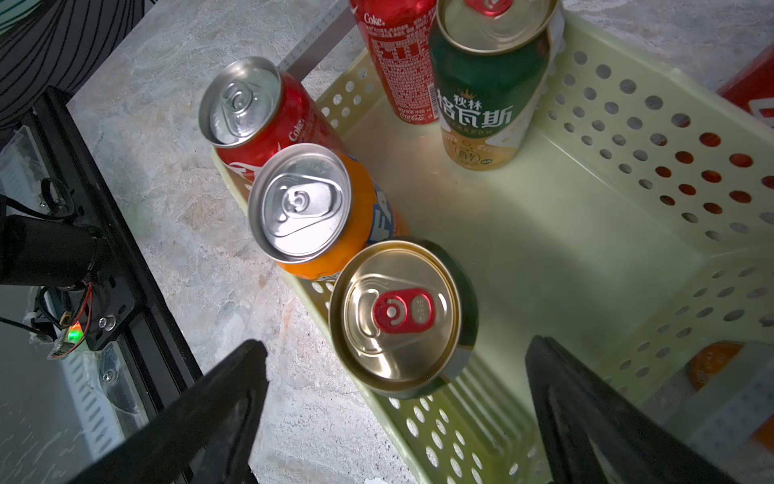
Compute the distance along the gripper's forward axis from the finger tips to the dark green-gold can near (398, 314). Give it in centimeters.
2.3 cm
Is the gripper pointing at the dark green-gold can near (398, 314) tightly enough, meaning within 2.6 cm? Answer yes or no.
Yes
